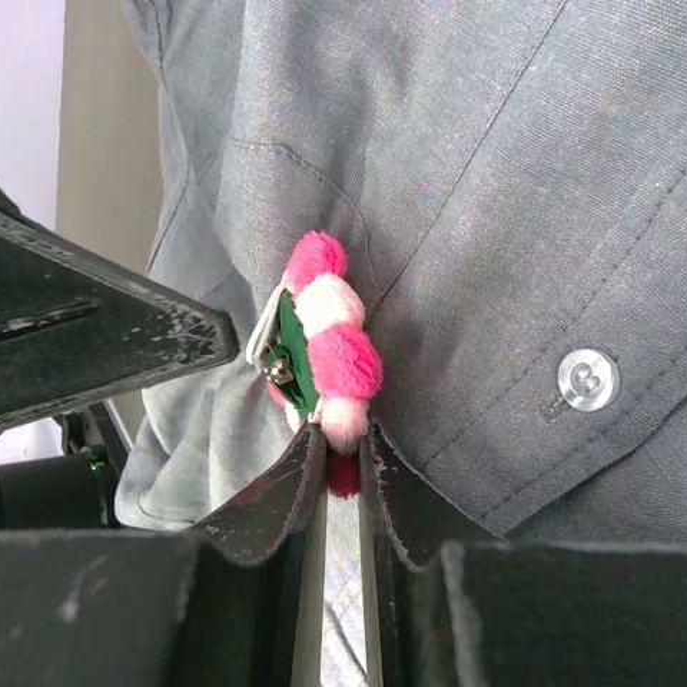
Q1. The brooch at (x=325, y=345) vs the pale button at (x=588, y=378), which is nearer the lens?
A1. the pale button

Q2. Tell me the width of the pale button at (x=588, y=378) in the real world. Measure in metres.
A2. 0.011 meters

